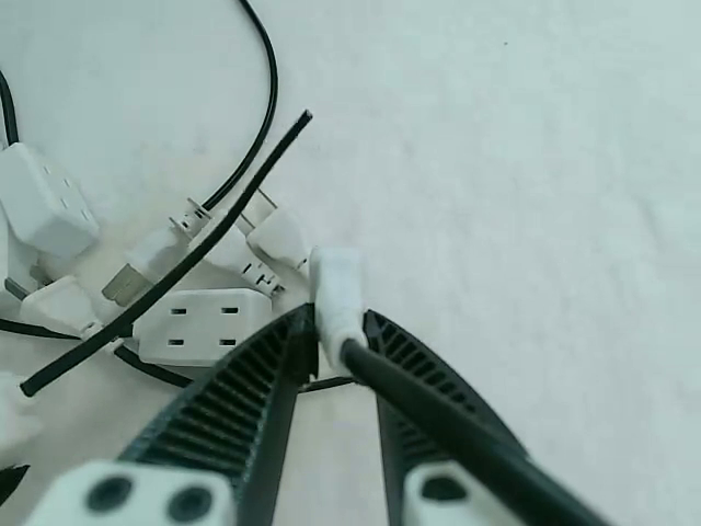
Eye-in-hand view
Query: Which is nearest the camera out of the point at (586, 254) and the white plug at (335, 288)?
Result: The white plug at (335, 288).
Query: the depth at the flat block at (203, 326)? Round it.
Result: 7 inches.
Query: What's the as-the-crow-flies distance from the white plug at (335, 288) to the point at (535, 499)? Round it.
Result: 3 inches.
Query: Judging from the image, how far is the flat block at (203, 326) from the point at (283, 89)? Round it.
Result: 5 inches.
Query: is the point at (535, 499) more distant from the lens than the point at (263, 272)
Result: Nope.
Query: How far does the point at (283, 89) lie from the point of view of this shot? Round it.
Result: 9 inches.
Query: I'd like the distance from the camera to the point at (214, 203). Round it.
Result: 9 inches.
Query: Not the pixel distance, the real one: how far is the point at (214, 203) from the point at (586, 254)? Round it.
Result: 6 inches.
